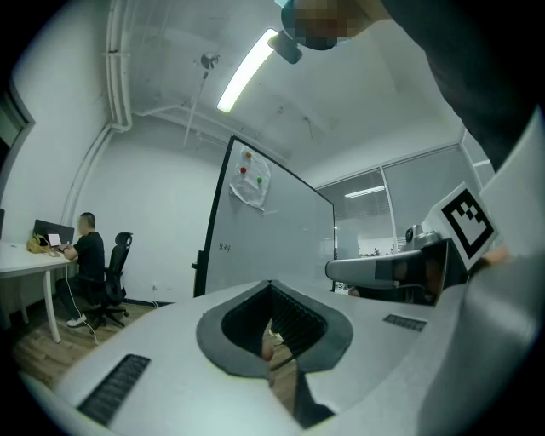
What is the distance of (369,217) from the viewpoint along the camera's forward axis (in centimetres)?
168.5

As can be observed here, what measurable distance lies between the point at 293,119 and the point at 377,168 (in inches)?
72.10

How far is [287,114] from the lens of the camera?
83.53 inches

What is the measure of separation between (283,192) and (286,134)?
2.507 meters

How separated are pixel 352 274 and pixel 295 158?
3.329 metres

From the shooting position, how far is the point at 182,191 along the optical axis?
6.302 feet

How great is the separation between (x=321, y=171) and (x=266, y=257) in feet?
7.849

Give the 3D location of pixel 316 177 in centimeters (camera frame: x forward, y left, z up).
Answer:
(251.3, -90.4, 84.1)

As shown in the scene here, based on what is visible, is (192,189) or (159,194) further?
(192,189)

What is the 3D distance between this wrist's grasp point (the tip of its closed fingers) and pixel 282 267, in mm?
607

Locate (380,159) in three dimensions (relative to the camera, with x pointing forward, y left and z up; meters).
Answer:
(1.592, -1.717, 0.935)

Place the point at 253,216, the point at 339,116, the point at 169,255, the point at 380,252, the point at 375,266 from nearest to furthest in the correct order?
the point at 375,266, the point at 253,216, the point at 380,252, the point at 169,255, the point at 339,116

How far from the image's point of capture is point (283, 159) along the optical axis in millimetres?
3118

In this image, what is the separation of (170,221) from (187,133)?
1.597 meters

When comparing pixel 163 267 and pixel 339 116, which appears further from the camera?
pixel 339 116

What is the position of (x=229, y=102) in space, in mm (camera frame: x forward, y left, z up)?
(1278, 554, 1491)

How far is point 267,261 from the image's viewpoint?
61.4cm

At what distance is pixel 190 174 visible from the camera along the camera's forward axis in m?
2.046

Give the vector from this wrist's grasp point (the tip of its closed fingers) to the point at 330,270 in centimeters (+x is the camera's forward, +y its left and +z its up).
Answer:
(2.7, -6.0, -0.8)

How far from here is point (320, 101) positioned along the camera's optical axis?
1756 millimetres

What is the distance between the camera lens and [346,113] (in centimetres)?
190.2

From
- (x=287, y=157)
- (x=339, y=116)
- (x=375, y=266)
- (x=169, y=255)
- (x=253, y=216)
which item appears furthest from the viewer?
(x=287, y=157)

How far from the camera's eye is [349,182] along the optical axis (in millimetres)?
2014

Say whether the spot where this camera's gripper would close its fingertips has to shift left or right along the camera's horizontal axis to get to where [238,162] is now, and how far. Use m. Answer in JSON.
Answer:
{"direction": "left", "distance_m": 0.172}

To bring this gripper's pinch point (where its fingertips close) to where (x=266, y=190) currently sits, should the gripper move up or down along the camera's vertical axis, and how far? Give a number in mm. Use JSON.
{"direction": "up", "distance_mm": 201}

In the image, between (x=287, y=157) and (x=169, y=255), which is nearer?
(x=169, y=255)

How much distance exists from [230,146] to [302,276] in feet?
2.837
